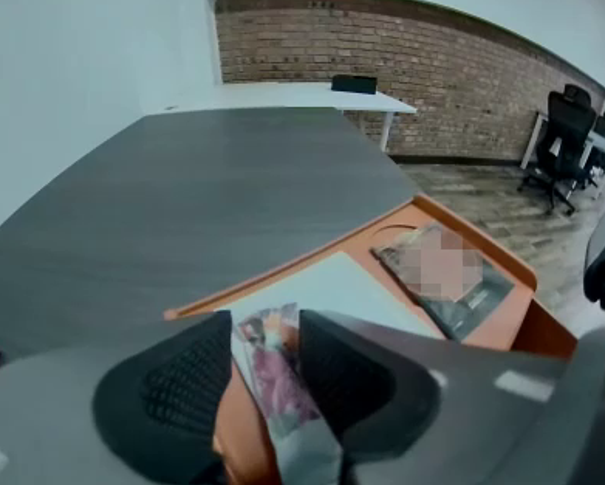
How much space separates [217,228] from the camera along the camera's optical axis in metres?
0.28

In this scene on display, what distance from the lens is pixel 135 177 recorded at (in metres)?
0.36

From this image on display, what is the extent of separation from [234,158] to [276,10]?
4.601 ft

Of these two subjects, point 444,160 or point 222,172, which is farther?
point 444,160

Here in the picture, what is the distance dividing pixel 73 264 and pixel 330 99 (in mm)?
1023

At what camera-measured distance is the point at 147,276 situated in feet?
0.73

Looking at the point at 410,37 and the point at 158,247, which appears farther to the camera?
the point at 410,37

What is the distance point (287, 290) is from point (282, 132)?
51.7 centimetres

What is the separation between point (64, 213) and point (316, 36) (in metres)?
1.67

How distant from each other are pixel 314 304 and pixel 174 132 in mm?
636

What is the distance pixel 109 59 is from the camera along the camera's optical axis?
42.6cm

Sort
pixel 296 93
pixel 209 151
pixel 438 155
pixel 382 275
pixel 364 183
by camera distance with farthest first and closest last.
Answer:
pixel 438 155 → pixel 296 93 → pixel 209 151 → pixel 364 183 → pixel 382 275

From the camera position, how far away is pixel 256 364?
119mm

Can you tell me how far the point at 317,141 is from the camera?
0.52 meters

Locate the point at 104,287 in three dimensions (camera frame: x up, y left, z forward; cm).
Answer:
(-5.8, 20.9, 20.2)

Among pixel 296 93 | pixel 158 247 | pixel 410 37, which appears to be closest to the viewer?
pixel 158 247

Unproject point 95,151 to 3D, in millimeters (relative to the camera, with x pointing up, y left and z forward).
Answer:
(230, 553, 449)

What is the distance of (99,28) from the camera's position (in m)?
0.34

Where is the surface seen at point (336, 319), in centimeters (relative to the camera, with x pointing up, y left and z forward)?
(-3.1, -1.4, 9.6)

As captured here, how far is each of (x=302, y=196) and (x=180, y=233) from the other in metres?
0.18

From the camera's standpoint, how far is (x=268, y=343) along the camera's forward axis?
123 mm

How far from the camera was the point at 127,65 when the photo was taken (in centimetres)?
52.1

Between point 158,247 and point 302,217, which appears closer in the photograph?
point 158,247
